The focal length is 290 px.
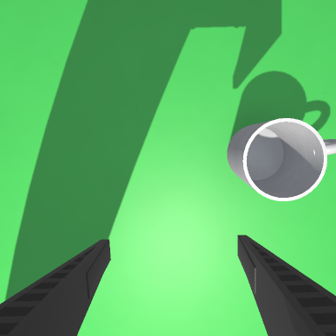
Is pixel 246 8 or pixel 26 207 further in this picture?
pixel 26 207

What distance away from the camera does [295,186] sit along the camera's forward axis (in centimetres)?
26.3

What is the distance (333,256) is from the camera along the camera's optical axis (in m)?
0.349

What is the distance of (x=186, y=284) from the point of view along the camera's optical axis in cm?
36.8

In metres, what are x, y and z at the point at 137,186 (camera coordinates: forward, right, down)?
(0.360, -0.037, 0.023)

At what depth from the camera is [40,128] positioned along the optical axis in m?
0.362

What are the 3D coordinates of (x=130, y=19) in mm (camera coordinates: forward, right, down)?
(340, -45, -175)

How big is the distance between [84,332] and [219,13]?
17.18 inches

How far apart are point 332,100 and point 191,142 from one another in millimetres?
174

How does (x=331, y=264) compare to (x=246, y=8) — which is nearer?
(x=246, y=8)

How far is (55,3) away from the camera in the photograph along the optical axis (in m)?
0.345

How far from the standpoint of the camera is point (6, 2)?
0.349 metres

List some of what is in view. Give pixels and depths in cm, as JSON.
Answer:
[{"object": "mug", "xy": [281, 158], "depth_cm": 33.8}]

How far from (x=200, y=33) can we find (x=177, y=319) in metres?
0.361

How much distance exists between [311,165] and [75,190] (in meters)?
0.274

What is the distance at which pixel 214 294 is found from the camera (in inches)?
14.41

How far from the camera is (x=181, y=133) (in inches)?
13.71
